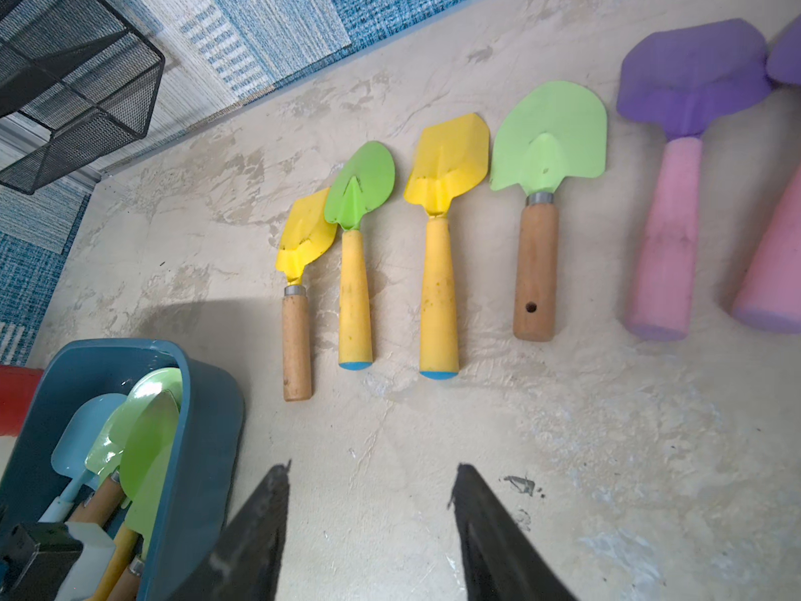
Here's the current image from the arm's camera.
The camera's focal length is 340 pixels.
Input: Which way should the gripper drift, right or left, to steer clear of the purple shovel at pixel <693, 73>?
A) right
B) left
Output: B) left
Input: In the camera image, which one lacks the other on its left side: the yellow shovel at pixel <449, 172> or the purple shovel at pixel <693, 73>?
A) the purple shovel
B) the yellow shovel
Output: B) the yellow shovel
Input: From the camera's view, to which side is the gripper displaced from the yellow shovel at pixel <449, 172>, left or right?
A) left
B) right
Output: A) left
